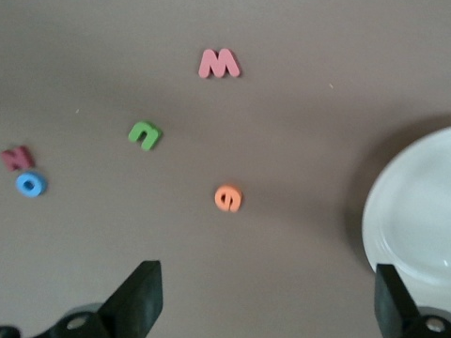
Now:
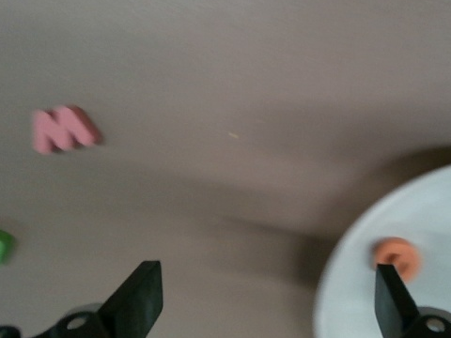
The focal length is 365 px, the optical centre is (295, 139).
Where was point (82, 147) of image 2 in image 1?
[228, 77]
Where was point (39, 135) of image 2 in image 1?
[204, 65]
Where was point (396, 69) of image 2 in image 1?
[441, 60]
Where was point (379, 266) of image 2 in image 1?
on the gripper
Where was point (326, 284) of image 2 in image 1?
[374, 187]
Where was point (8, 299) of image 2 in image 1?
[150, 174]
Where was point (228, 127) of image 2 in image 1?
[328, 79]
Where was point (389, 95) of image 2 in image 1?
[433, 75]
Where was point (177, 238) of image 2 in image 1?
[276, 148]
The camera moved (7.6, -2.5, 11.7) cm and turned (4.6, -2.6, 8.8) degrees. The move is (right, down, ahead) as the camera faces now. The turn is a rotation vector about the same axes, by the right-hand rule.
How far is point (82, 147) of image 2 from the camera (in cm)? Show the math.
Same point in image 1: (228, 77)
Lens distortion: small
With the camera's turn undone = (228, 77) rotated by (-4.6, 2.6, -8.8) degrees = (239, 117)
Disparity in x = 239 − 82 = 157 px
Pixels from centre = 239 − 295 = -56 px
Depth = (focal length × move right − pixels from centre × move ahead) ÷ disparity = (365 × 7.6 − (-56) × 11.7) ÷ 157 = (2774 − (-655.2)) ÷ 157 = 3429.2 ÷ 157 = 21.8 cm
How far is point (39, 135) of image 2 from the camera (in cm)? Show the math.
Same point in image 1: (204, 65)
Lens distortion: small
With the camera's turn undone = (204, 65) rotated by (-4.6, 2.6, -8.8) degrees = (215, 109)
Disparity in x = 215 − 39 = 176 px
Pixels from centre = 215 − 295 = -80 px
Depth = (focal length × move right − pixels from centre × move ahead) ÷ disparity = (365 × 7.6 − (-80) × 11.7) ÷ 176 = (2774 − (-936)) ÷ 176 = 3710 ÷ 176 = 21.1 cm
